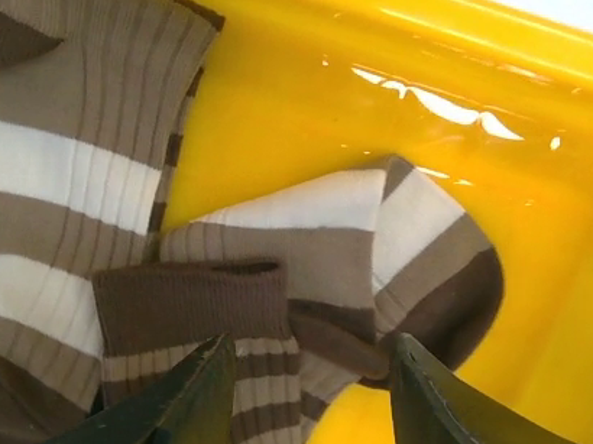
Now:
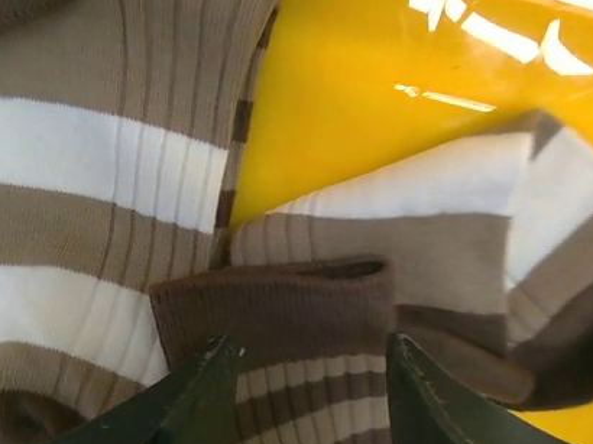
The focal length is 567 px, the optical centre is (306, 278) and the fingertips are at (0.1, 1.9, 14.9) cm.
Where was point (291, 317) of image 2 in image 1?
[205, 304]
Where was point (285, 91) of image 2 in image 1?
[208, 128]
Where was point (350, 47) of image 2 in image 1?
[259, 99]
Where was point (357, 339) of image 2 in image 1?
[258, 324]
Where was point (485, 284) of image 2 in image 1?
[357, 284]
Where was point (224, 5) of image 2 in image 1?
[162, 64]
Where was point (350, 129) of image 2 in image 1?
[257, 160]
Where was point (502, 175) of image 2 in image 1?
[366, 200]
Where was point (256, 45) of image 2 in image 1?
[185, 94]
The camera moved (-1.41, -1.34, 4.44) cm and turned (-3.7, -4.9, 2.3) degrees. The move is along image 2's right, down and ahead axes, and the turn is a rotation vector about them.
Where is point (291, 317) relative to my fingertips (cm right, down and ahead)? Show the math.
Same point in image 1: (205, 304)
Lens distortion: small
Without the rotation = (205, 304) rotated by (3.7, 4.9, -2.3) degrees = (255, 270)
Shift in y = 270 - 317 = -47 px
Pixels from centre = 270 - 278 = -8 px
Depth = (focal length * move down - pixels from centre * move ahead) / shift = (567 * (-1.34) - (-8) * 4.44) / (-47) = (-759.78 - (-35.52)) / (-47) = -724.26 / (-47) = 15.4 cm
Right of the camera = (x - centre x) * depth / focal length = (291 - 306) * 15.4 / 567 = -0.4 cm
Down from the camera = (y - centre y) * depth / focal length = (317 - 278) * 15.4 / 567 = 1.1 cm
Offset = (right, down, depth) - fingertips = (-0.4, 1.1, 15.4) - (0.1, 1.9, 14.9) = (-0.5, -0.8, 0.5) cm
Is that point where the fingertips would close? maybe
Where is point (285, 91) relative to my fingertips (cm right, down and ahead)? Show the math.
Same point in image 1: (208, 128)
Lens distortion: small
Without the rotation = (208, 128) rotated by (3.7, 4.9, -2.3) degrees = (249, 93)
Shift in x = 249 - 285 = -36 px
Pixels from centre = 249 - 306 = -57 px
Depth = (focal length * move right - pixels from centre * move ahead) / shift = (567 * (-1.41) - (-57) * 4.44) / (-36) = (-799.47 - (-253.08)) / (-36) = -546.39 / (-36) = 15.2 cm
Right of the camera = (x - centre x) * depth / focal length = (285 - 306) * 15.2 / 567 = -0.6 cm
Down from the camera = (y - centre y) * depth / focal length = (91 - 278) * 15.2 / 567 = -5.0 cm
Offset = (right, down, depth) - fingertips = (-0.6, -5.0, 15.2) - (0.1, 1.9, 14.9) = (-0.7, -6.9, 0.3) cm
Is that point where the fingertips would close? no
